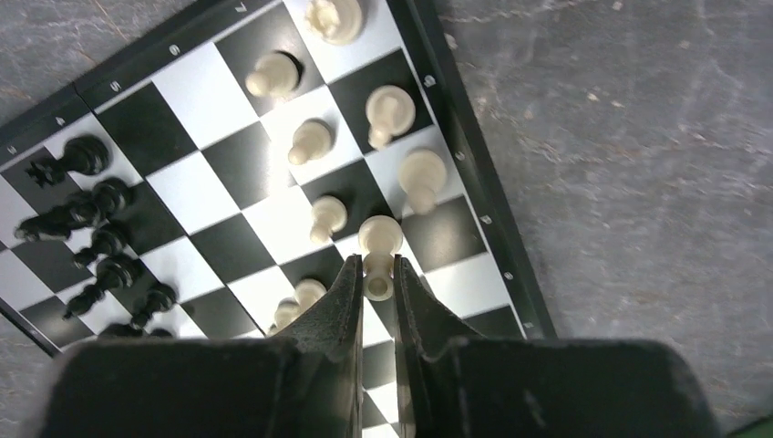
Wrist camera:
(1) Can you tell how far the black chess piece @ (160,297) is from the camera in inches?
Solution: About 7.9 in.
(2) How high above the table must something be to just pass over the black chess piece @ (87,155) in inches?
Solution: About 1.7 in.
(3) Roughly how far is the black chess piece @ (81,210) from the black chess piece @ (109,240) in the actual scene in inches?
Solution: About 1.2 in.
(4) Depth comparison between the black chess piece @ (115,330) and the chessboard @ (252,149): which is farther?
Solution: The black chess piece.
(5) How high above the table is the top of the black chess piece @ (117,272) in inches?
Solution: About 2.0 in.
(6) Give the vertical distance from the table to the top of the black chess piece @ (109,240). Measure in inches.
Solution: About 1.5 in.
